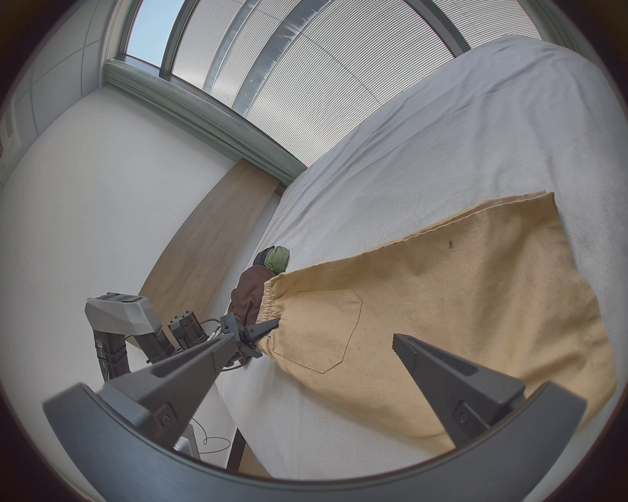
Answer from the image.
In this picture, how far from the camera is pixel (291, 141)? 1172 mm
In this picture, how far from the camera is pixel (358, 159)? 542 mm
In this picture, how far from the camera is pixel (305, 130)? 1086 mm
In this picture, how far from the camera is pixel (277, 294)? 332 mm
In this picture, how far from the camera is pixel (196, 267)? 847 mm
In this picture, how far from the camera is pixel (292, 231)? 673 mm
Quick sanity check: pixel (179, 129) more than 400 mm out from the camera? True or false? True
